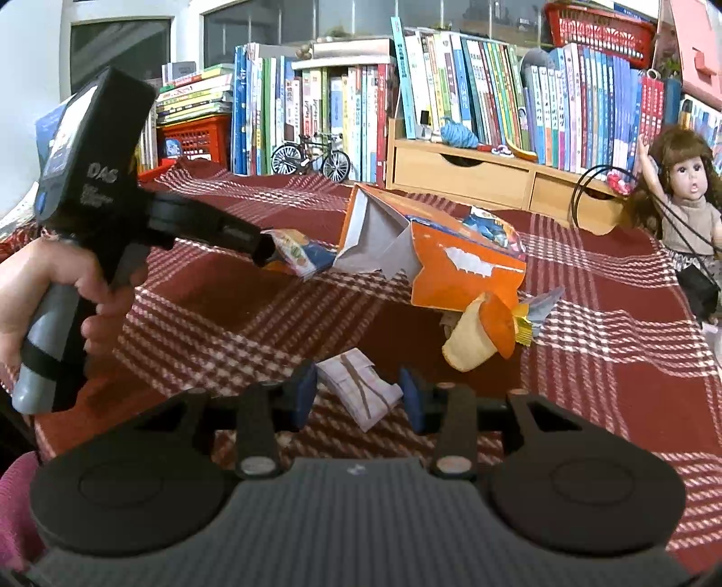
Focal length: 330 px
What depth would a depth sensor at the camera report for the point at 96,376?
Answer:
187 mm.
Tell me the distance from the viewpoint to the point at 307,145.
Answer:
634 mm.
distance from camera to the point at 265,330?
Answer:
243 mm.
Which is farther out, the point at 522,245 or the point at 203,335?
Answer:
The point at 522,245.
What's the distance to the point at 499,94 from the camera position?
Answer:
489 mm.
the depth at the point at 209,98?
Answer:
604 mm.
How far is the point at 209,98 from the point at 499,94?
Answer:
594 mm.
Compute the norm of the vector from the point at 96,376 to the point at 307,145.
Answer:
577 mm.
